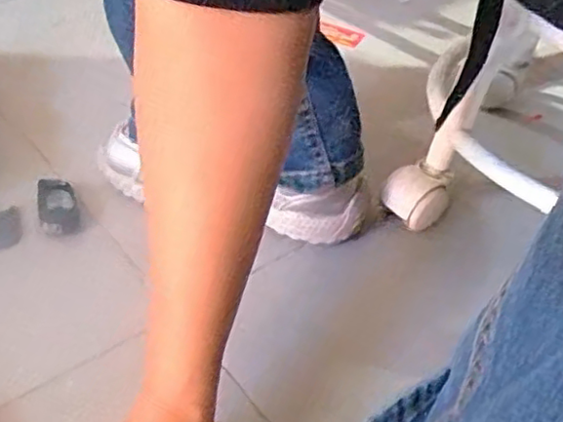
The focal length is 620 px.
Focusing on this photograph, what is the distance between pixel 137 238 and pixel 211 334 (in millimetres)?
255

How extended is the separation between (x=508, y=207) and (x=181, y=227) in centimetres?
37.4

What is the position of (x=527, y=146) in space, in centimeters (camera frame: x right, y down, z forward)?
(26.9, -7.0, 73.8)

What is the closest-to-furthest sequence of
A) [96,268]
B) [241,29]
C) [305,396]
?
[241,29]
[305,396]
[96,268]

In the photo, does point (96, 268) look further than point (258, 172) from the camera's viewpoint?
Yes

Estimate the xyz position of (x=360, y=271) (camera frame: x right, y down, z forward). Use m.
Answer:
(0.067, 0.053, 0.552)

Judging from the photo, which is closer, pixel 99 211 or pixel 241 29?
pixel 241 29

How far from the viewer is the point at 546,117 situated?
0.738 meters

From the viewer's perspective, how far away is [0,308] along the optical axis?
46.8cm

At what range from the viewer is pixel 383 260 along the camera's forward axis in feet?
1.840

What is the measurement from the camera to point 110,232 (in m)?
0.530

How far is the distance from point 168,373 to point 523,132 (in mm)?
570

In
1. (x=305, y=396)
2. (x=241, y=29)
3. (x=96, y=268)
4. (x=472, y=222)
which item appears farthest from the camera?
(x=472, y=222)

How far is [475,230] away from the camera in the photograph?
22.75 inches

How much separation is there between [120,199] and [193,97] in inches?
11.27

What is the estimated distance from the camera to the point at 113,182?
0.548 m

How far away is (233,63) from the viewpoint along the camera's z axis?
11.17 inches

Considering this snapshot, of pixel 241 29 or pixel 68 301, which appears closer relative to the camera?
pixel 241 29

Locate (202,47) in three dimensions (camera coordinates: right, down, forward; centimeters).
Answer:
(-3.6, -7.4, 28.1)

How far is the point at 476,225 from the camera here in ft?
1.900

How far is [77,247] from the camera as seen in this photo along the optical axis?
51.4cm

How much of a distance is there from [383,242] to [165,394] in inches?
12.27

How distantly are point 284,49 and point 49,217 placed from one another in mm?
312
